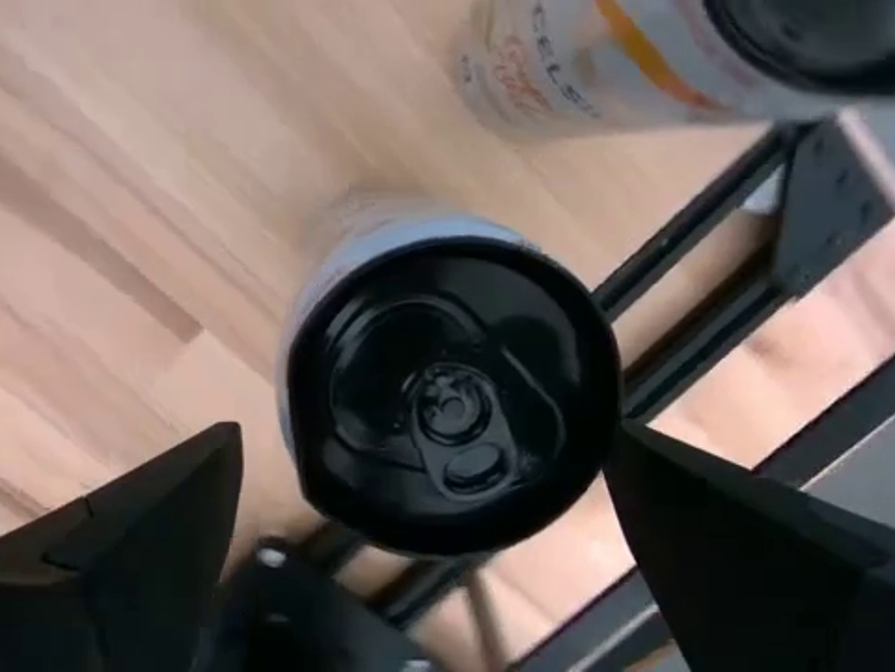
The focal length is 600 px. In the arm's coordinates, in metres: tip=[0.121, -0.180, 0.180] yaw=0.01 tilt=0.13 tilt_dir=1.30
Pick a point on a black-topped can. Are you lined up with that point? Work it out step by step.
Black-topped can: at (472, 353)
Where the gripper would land: (433, 440)
Error right in the picture ≈ 0.007 m
Error up in the picture ≈ 0.015 m
Picture right, in the arm's axes = (cos(yaw), sin(yaw)) = (cos(0.01), sin(0.01)) = (1.000, 0.010)
Picture up, in the arm's axes = (-sin(yaw), cos(yaw)) = (-0.010, 1.000)
Move = error right × picture right + error up × picture up = 0.007 × (1.000, 0.010) + 0.015 × (-0.010, 1.000) = (0.007, 0.015) m
Target = tip + move = (0.121, -0.180) + (0.007, 0.015) = (0.128, -0.165) m
Length of the move = √(0.007² + 0.015²) = 0.017 m
Lined up (within 0.02 m)? 0.017 < 0.02, so yes
